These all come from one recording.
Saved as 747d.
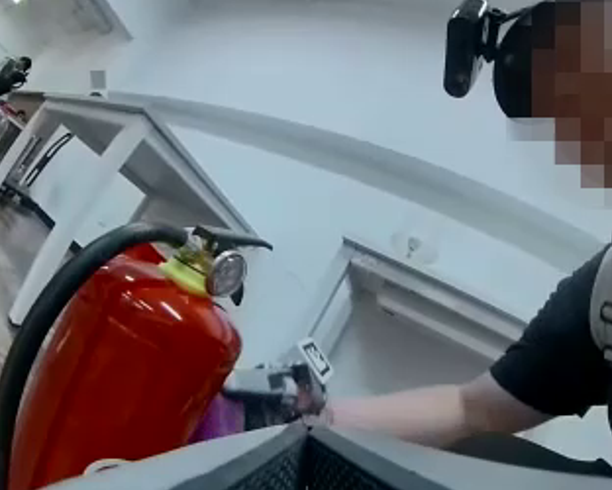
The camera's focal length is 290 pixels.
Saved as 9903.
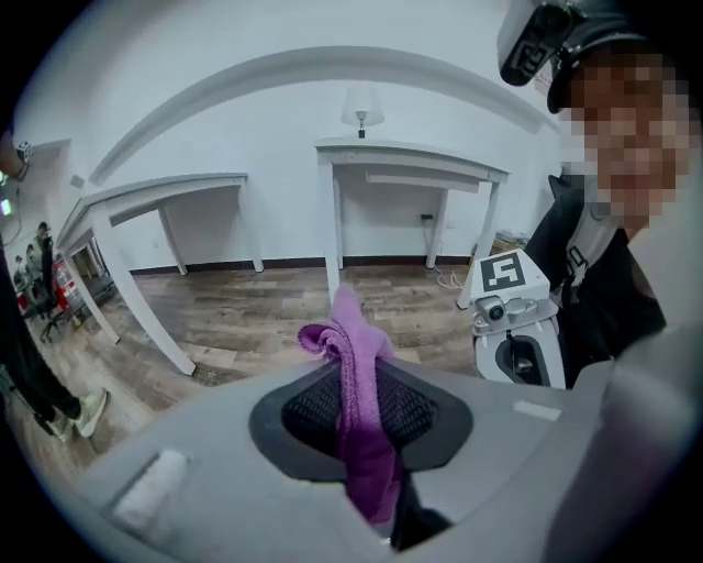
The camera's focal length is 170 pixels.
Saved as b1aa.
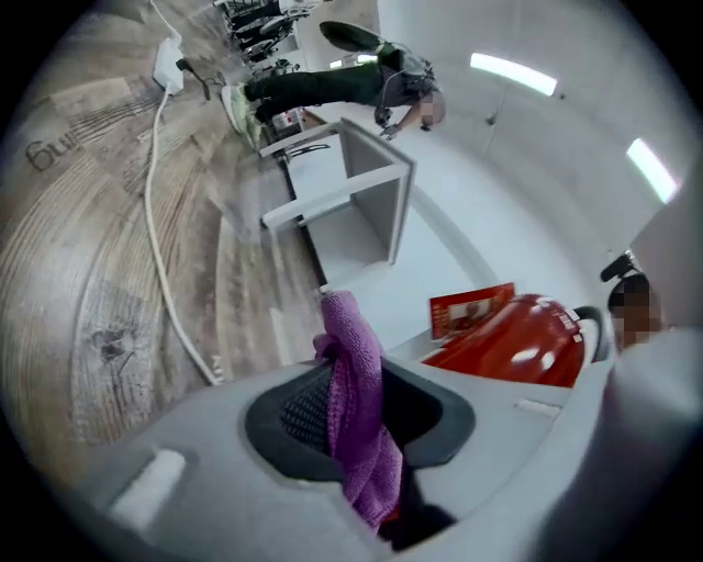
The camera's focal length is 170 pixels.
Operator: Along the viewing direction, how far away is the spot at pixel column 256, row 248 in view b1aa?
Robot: 51 cm
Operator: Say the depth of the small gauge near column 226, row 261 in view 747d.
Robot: 20 cm
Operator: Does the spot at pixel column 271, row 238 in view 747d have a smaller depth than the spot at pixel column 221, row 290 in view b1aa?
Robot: no
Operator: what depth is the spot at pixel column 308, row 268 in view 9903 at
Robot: 127 cm
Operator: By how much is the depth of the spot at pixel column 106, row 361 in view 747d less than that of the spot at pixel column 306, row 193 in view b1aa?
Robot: 199 cm
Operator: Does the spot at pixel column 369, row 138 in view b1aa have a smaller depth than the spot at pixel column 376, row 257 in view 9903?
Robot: yes
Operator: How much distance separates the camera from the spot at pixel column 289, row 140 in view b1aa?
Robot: 104 cm
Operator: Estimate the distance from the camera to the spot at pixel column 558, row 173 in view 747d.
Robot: 129 cm
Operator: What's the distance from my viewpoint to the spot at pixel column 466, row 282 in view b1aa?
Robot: 143 cm
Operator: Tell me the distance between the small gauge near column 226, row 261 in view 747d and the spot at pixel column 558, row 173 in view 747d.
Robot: 179 cm
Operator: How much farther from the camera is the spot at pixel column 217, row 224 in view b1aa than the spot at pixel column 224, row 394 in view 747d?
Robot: 5 cm
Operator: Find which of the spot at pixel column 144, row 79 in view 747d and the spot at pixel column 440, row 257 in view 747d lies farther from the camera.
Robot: the spot at pixel column 144, row 79 in view 747d
